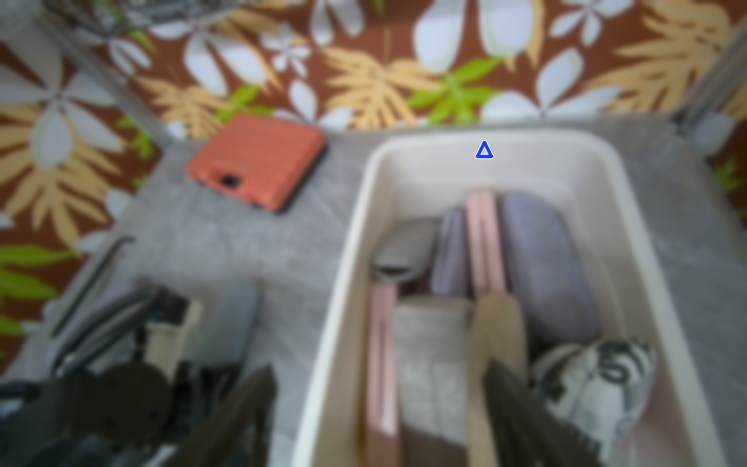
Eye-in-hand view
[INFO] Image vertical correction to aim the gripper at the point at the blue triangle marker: up
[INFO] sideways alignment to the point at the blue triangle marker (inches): right: 5
